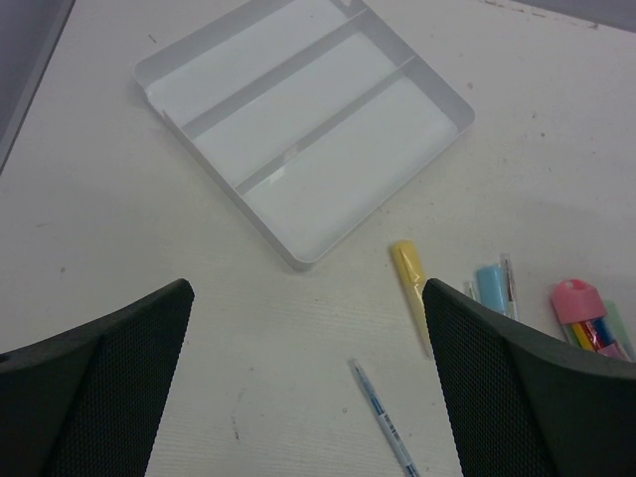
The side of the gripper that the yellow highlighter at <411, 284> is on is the right.
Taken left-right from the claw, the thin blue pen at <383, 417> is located 6.1 centimeters right.
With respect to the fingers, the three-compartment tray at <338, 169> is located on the right.
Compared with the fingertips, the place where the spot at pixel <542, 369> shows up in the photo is lower.
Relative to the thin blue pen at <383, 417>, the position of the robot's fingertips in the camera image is higher.
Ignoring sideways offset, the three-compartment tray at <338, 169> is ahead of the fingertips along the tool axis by 25.2 centimeters.
